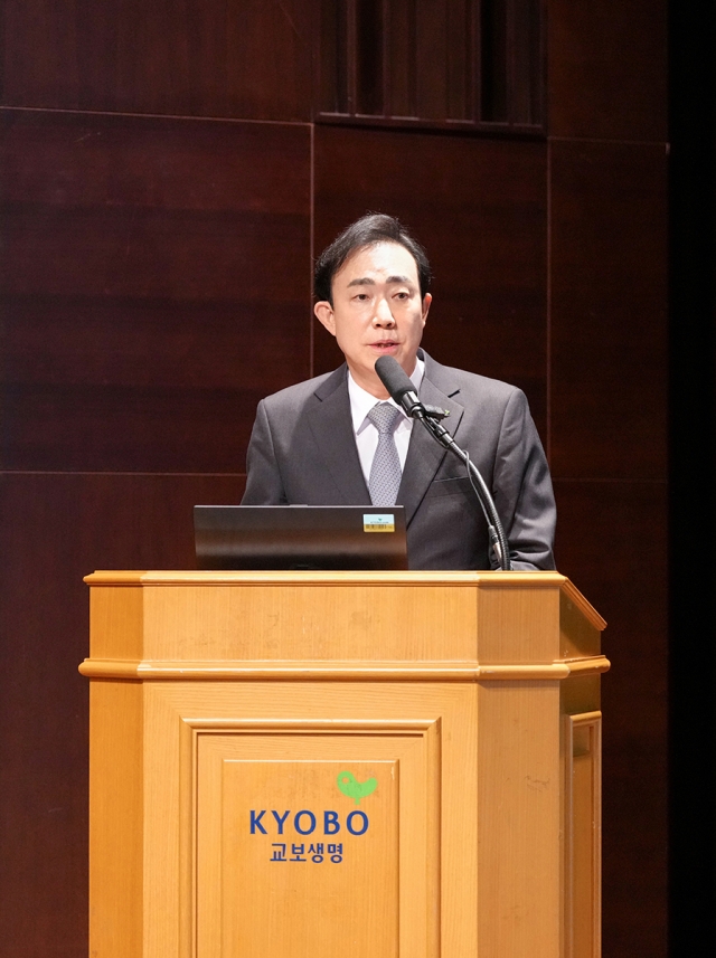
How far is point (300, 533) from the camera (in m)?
5.62
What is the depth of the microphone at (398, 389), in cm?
587.1
